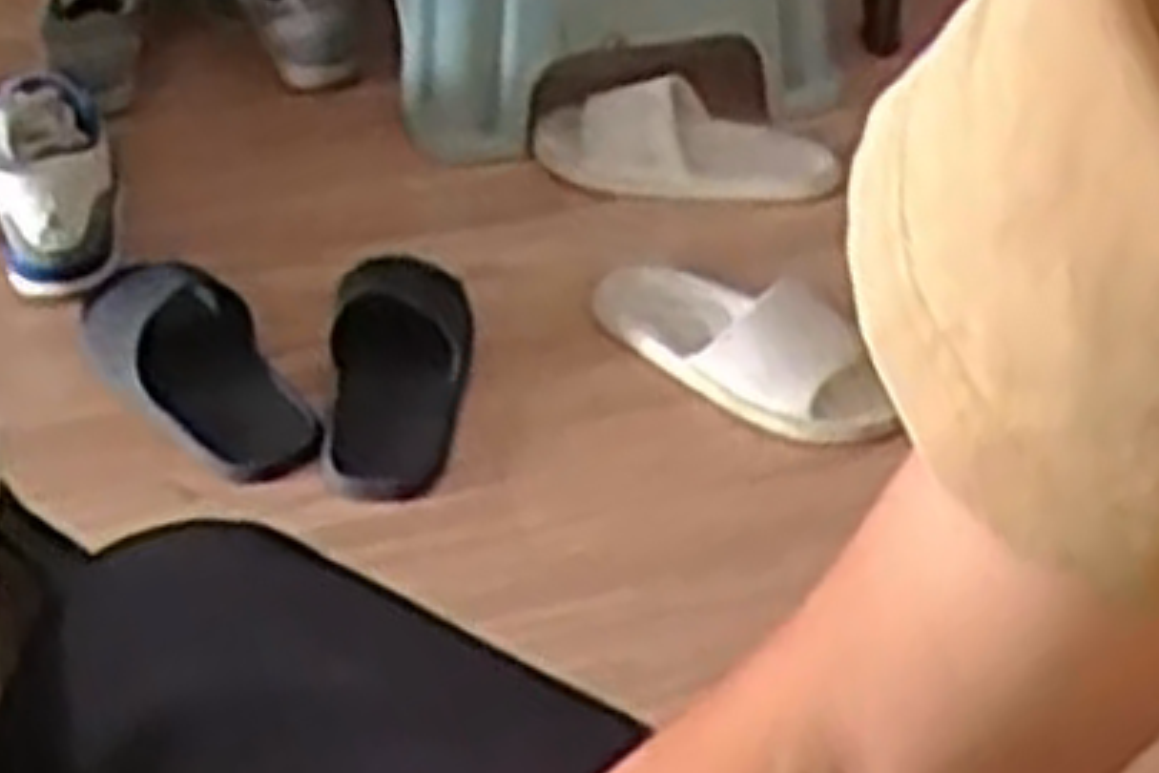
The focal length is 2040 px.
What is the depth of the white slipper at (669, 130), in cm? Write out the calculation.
Edges: (532, 150), (835, 150)
True size across the view: about 26.0 cm
Apparent size = 835 - 532 = 303 px
Distance = focal length * true size / apparent size = 2040 * 26.0 / 303 = 175.0 cm
